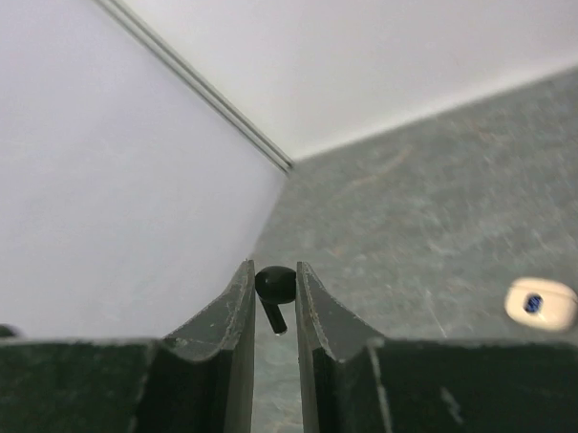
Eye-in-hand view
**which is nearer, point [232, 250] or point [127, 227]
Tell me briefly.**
Point [127, 227] is closest.

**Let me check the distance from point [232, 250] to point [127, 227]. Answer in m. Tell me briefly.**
Somewhere around 0.243m.

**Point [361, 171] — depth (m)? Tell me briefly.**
Point [361, 171] sits about 0.694m away.

